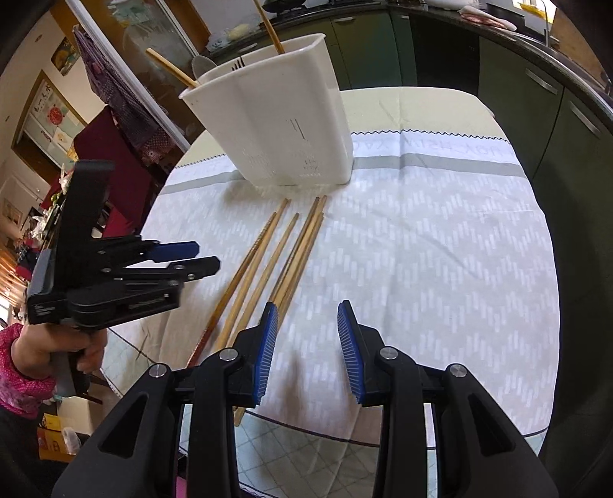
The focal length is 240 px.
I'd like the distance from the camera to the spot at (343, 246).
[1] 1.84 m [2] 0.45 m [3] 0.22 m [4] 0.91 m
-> 3
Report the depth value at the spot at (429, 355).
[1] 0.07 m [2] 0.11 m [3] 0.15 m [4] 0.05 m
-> 3
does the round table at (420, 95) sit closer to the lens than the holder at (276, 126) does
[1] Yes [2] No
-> 2
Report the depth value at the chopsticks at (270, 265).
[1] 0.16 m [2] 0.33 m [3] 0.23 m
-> 3
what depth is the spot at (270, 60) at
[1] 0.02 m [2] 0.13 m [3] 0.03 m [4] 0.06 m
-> 2
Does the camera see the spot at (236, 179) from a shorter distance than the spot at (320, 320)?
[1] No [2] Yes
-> 1
